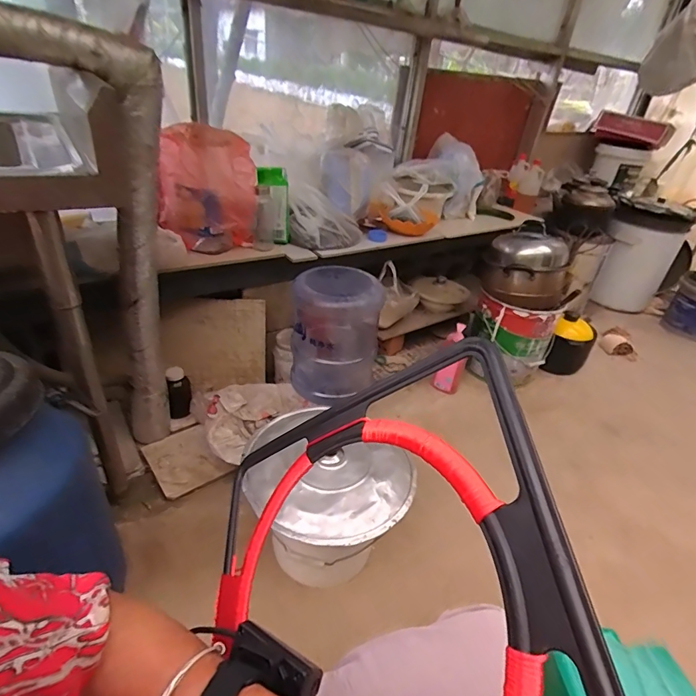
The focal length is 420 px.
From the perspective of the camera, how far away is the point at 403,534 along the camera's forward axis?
1.002 m

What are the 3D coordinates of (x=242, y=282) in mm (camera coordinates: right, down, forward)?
(-314, -195, 1265)

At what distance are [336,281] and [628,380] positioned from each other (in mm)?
1337

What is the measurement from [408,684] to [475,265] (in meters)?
1.894

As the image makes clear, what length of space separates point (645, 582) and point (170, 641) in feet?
3.707

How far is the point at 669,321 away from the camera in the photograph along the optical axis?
214.7cm

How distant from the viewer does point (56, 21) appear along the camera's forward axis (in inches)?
28.44

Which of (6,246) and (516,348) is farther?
(516,348)

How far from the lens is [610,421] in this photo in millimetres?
1493

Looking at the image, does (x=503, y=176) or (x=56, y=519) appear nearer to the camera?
(x=56, y=519)

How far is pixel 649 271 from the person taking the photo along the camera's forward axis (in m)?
2.159

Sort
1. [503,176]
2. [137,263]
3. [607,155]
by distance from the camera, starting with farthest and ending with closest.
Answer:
[607,155]
[503,176]
[137,263]

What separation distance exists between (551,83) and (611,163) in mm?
617

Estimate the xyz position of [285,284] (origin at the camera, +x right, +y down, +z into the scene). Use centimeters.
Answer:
(-19.5, -20.0, 133.4)

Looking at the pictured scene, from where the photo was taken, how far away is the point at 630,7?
1967 mm

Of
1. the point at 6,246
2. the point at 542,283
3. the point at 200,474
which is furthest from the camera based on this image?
the point at 542,283

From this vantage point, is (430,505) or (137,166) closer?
(137,166)

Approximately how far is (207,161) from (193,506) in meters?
0.844

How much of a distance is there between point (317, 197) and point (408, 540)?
1.066 metres

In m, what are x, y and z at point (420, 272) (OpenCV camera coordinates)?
(0.351, -0.363, 2.043)

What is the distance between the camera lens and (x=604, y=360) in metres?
1.834

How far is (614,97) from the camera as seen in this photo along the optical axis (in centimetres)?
225.5

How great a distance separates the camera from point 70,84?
752mm
